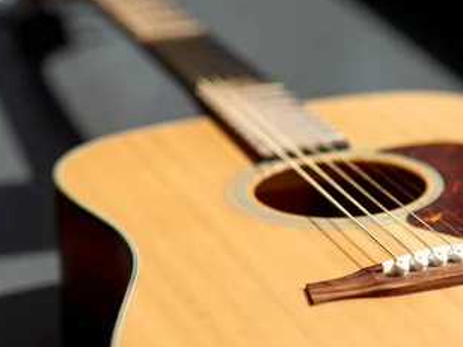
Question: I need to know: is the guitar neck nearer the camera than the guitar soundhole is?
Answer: no

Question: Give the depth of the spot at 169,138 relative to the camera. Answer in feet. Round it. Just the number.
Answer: 4

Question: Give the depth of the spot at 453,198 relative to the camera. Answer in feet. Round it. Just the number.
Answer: 4

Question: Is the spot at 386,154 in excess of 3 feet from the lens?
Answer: yes

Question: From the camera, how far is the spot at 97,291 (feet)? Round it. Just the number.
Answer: 4

